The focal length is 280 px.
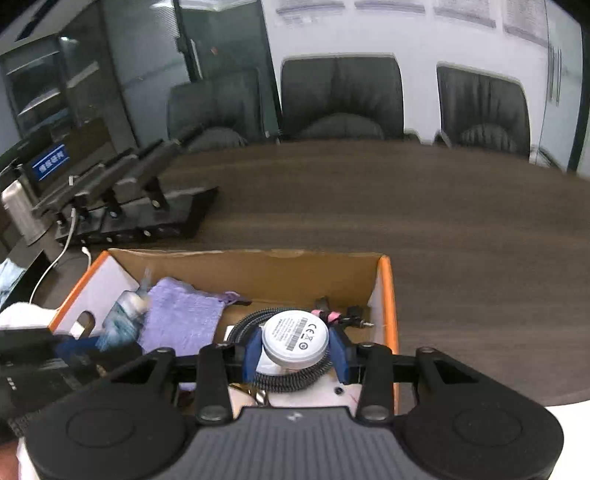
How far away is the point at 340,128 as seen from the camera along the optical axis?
3.301 ft

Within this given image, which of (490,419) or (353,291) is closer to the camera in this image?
(490,419)

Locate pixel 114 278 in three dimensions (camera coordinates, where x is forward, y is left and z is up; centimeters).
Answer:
(28.5, 22.3, -4.3)

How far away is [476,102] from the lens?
0.905 m

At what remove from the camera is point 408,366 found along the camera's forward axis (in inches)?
3.28

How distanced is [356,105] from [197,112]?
2.288 ft

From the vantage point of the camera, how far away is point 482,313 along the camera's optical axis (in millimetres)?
227

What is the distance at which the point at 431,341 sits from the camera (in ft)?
0.713

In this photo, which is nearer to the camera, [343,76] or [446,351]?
[446,351]

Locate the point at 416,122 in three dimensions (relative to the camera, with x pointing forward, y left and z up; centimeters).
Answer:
(220.0, -110.2, 110.0)

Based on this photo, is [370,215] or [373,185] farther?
[373,185]

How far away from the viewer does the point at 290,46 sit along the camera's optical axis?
6.633 ft

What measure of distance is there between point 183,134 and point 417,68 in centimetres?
231.2

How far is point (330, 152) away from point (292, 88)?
1.904 ft

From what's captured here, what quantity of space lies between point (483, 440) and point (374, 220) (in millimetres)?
346

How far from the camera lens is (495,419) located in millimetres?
40

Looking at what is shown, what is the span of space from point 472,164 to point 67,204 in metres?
0.787

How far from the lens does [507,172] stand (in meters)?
0.446

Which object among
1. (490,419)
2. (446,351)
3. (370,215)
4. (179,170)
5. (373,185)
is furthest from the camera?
(179,170)

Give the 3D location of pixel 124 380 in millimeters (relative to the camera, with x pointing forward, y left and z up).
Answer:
(65, 53, -42)

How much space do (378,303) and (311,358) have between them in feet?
0.337

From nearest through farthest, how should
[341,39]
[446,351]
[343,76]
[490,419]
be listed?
1. [490,419]
2. [446,351]
3. [343,76]
4. [341,39]

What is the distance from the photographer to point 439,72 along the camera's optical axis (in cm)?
92.5
